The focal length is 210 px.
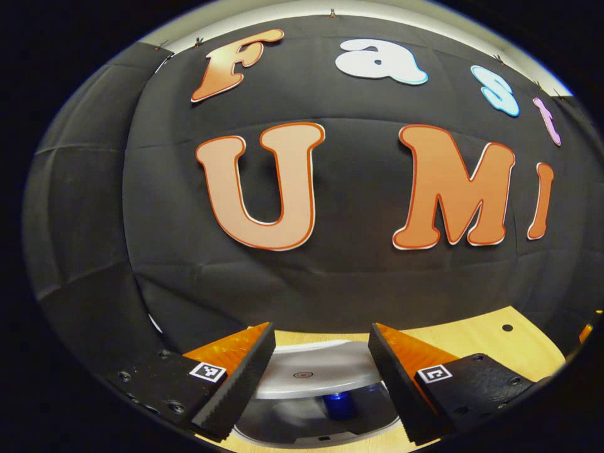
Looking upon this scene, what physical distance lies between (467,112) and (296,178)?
0.526 metres

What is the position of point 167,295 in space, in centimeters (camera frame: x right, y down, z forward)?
(-50.4, 27.9, 57.8)

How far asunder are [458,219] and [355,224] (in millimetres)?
273

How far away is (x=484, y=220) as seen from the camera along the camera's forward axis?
14.83 inches

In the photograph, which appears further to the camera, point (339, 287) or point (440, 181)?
point (339, 287)

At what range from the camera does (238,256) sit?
1.796ft

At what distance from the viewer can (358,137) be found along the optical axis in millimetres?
394

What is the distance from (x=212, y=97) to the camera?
43.7 centimetres

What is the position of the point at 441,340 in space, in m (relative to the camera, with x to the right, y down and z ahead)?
(0.502, 0.483, 0.493)

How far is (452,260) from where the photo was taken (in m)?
0.439

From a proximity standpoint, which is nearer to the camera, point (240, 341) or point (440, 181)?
point (240, 341)

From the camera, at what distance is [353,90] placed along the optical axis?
37.6 centimetres

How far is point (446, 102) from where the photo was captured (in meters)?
0.328

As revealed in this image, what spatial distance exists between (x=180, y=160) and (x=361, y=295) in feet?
2.274

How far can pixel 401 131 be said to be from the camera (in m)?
0.364

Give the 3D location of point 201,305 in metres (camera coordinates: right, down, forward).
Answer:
(-0.371, 0.316, 0.610)

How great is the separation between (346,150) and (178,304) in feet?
2.573

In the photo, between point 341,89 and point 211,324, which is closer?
point 341,89

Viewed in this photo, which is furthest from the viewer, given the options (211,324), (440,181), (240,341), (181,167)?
(211,324)

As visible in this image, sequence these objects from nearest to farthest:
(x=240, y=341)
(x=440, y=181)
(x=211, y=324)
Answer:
(x=240, y=341)
(x=440, y=181)
(x=211, y=324)

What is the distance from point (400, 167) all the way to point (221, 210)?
0.457m

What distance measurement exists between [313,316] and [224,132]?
681mm

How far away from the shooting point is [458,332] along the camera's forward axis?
49.2 cm
